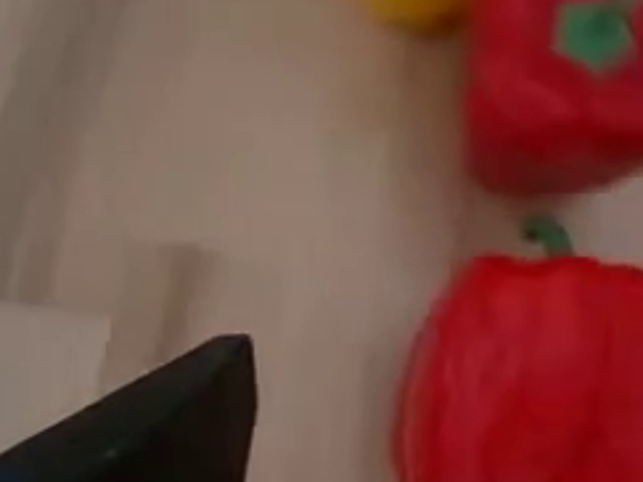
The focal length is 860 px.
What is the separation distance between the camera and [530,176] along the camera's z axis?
237 mm

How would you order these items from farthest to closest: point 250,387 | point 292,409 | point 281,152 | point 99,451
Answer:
point 281,152
point 292,409
point 250,387
point 99,451

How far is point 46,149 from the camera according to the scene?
0.265 metres

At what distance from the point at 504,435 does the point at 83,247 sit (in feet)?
0.445

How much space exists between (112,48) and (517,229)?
13.8 centimetres

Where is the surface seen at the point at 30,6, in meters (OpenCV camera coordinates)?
(-0.089, -0.073, 0.279)

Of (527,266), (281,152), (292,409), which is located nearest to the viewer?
(527,266)

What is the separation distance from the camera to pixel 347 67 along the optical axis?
282mm

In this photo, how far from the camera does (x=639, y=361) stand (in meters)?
0.188

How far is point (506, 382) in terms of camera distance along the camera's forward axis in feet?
0.608

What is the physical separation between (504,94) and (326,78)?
8.4 centimetres

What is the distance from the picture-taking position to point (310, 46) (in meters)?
0.283

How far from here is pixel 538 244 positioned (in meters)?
0.266

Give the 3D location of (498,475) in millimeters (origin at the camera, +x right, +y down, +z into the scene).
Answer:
(39, 51, 184)

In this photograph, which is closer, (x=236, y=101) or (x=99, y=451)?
(x=99, y=451)

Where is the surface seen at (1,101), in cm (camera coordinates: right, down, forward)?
(-9.3, -4.1, 26.9)

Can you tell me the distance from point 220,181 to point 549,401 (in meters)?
0.126

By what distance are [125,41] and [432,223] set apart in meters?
0.112

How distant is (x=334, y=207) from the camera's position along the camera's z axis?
267mm

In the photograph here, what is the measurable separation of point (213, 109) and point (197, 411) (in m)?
0.195

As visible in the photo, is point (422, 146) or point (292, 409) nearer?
point (292, 409)

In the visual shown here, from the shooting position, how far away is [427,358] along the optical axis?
199 mm

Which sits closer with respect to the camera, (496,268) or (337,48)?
(496,268)
